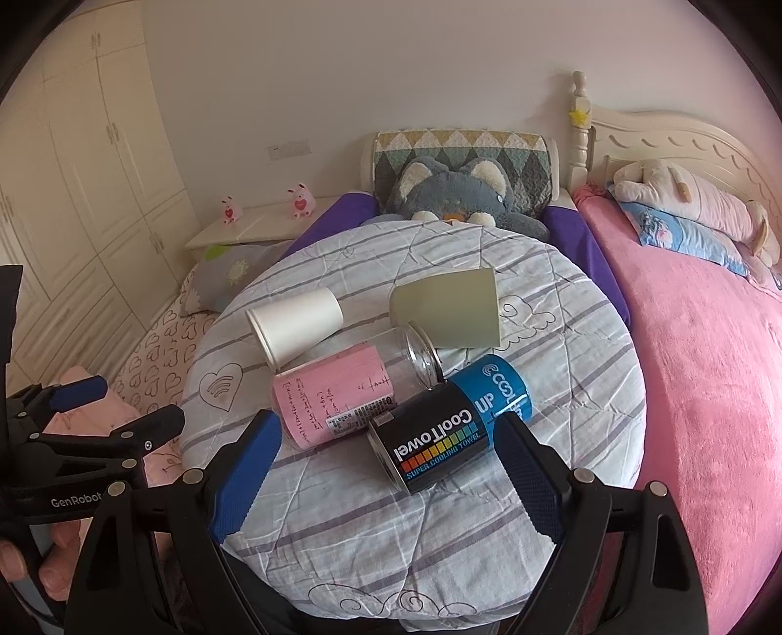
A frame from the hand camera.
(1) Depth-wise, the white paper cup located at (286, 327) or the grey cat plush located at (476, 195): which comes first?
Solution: The white paper cup is closer to the camera.
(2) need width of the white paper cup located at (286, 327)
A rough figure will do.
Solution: Best guess: 0.06 m.
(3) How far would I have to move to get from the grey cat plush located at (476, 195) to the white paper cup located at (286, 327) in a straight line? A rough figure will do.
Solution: They're about 0.82 m apart.
